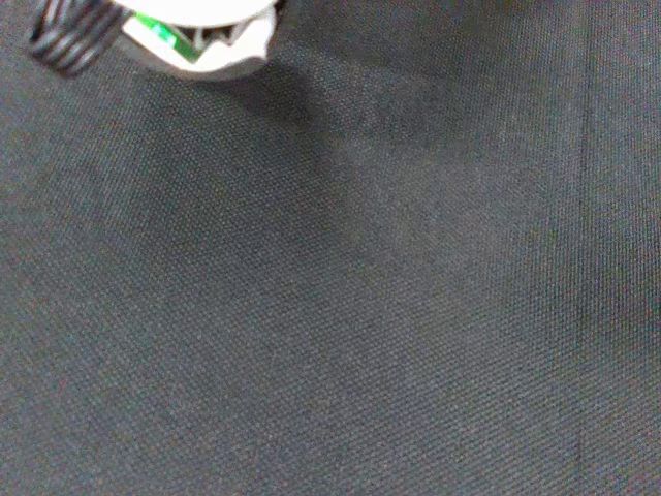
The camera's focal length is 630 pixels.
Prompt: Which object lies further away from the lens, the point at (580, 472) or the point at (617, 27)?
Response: the point at (617, 27)

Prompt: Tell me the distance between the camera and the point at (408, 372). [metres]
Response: 0.107 meters

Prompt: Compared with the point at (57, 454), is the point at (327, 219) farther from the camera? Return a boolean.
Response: true

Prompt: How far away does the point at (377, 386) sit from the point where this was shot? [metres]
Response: 0.105 meters

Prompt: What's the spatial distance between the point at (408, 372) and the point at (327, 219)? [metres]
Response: 0.031 meters

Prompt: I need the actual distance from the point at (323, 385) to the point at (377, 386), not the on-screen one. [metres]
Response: 0.009 meters

